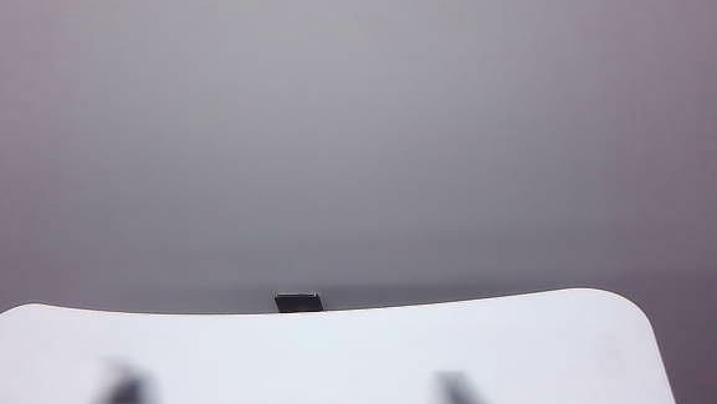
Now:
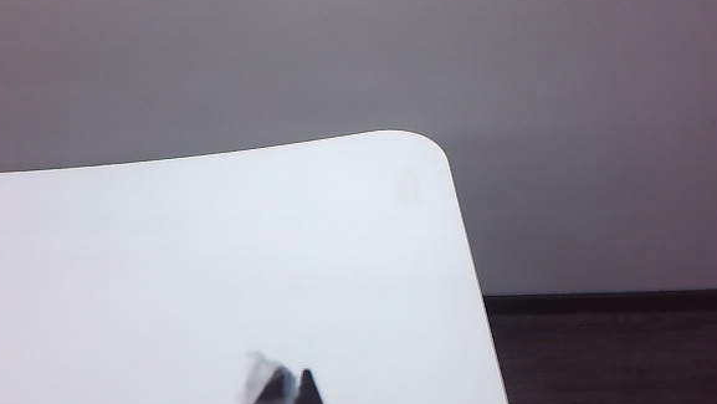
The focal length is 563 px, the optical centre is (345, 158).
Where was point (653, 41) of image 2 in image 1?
out of view
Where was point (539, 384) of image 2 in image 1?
out of view
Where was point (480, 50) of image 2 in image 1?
[677, 184]
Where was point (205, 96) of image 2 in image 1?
[396, 228]
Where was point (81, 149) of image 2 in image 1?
[288, 273]
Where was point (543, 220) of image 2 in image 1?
out of view
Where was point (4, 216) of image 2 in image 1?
[248, 353]
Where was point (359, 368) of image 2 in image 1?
out of view
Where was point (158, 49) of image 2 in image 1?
[357, 188]
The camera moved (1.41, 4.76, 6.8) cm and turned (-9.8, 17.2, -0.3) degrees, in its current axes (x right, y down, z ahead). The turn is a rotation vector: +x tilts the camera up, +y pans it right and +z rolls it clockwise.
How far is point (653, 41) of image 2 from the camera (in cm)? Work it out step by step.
In image 1: out of view, so can't triangulate
Depth: about 78.5 cm
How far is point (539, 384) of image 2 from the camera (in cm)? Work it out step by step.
In image 1: out of view, so can't triangulate
Depth: about 112.4 cm
